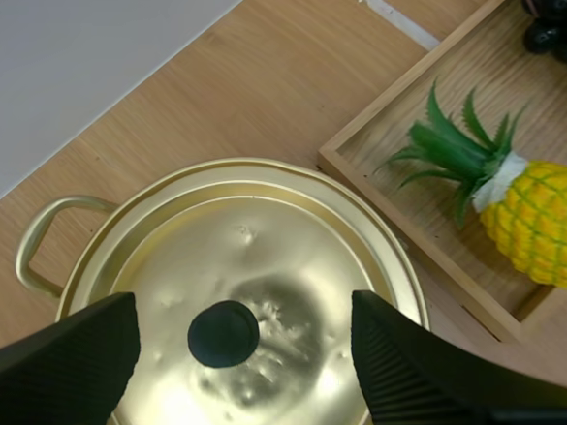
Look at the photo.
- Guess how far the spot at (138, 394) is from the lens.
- ~0.166 m
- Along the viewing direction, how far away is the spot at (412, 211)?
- ~0.242 m
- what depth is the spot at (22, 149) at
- ~0.263 m
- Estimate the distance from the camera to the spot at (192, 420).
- ~0.160 m
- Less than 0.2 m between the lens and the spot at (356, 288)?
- yes
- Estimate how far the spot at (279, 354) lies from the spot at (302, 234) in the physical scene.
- ~0.056 m
